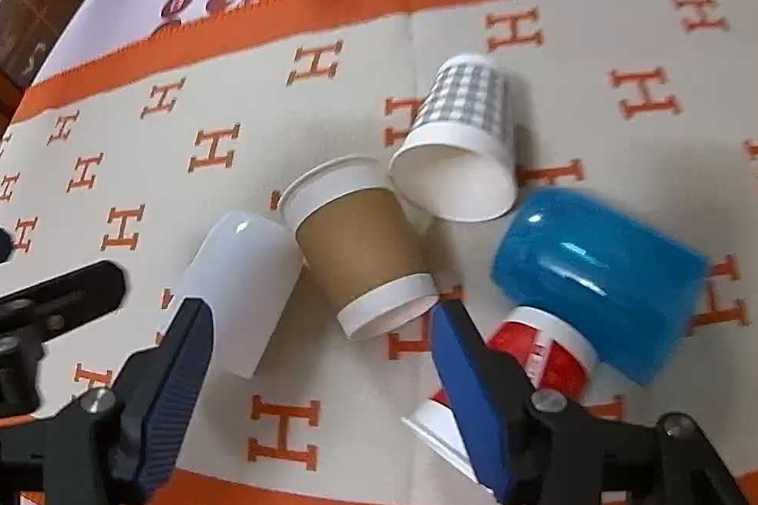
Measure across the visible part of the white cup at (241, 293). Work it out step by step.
Real span ≈ 6.2 cm
Edges: (187, 269), (281, 312)
Span in pixels = sqrt((281 - 187)^2 + (312 - 269)^2) = 103 px
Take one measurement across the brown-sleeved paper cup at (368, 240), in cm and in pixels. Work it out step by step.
Real span ≈ 5.8 cm
Edges: (310, 270), (407, 221)
Span in pixels = sqrt((407 - 310)^2 + (270 - 221)^2) = 109 px
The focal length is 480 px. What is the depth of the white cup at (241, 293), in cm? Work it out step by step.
Distance = focal length * real span / span in pixels = 480 * 6.2 / 103 = 28.9 cm
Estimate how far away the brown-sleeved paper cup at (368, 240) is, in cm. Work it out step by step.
Distance = focal length * real span / span in pixels = 480 * 5.8 / 109 = 25.5 cm
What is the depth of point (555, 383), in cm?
17.1
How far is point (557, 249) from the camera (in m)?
0.203
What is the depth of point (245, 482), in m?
0.247
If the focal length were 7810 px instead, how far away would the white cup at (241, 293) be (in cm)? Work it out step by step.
Distance = focal length * real span / span in pixels = 7810 * 6.2 / 103 = 470.1 cm
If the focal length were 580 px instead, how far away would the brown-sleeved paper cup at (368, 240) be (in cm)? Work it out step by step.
Distance = focal length * real span / span in pixels = 580 * 5.8 / 109 = 30.9 cm
